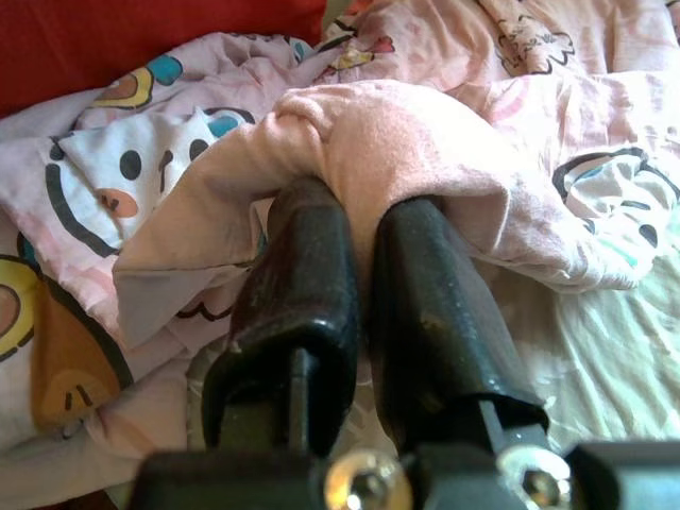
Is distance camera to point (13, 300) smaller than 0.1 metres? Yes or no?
No.
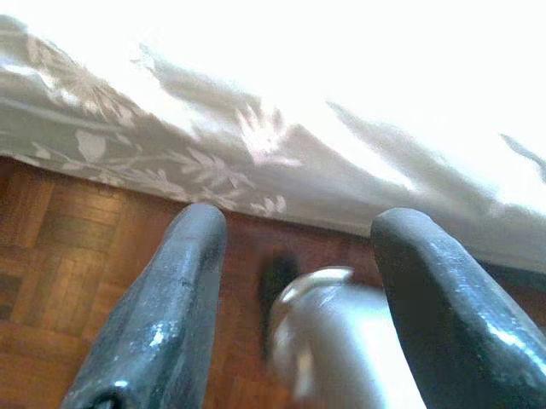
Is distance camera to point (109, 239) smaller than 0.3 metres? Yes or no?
No.
